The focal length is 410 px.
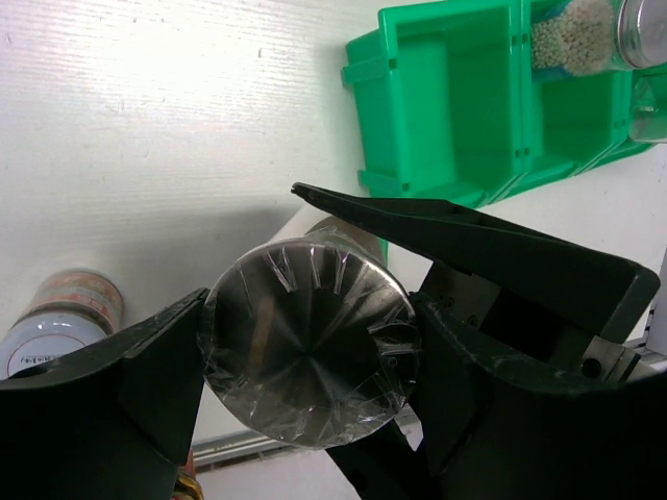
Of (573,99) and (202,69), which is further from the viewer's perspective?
(573,99)

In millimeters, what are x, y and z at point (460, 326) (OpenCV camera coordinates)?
(35, 19, 105)

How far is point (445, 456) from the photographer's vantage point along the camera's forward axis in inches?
3.99

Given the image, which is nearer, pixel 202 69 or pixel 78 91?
pixel 78 91

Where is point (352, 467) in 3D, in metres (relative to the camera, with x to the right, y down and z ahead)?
(0.010, 0.079, 0.150)

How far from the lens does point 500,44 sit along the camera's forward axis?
32.1 cm

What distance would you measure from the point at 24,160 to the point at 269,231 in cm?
18.7

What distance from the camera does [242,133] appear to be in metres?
0.335

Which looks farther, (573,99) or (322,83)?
(573,99)

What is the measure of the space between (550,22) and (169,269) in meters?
0.363

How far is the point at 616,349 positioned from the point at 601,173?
49.1 cm

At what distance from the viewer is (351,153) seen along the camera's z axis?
1.231 ft

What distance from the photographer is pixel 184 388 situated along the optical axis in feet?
0.381

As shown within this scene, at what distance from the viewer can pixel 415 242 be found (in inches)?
6.04

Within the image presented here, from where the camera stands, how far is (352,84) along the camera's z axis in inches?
14.01

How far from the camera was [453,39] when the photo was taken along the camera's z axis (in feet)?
1.191

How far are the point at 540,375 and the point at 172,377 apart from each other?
0.284 feet

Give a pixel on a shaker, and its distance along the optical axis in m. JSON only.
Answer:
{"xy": [307, 359], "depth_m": 0.121}
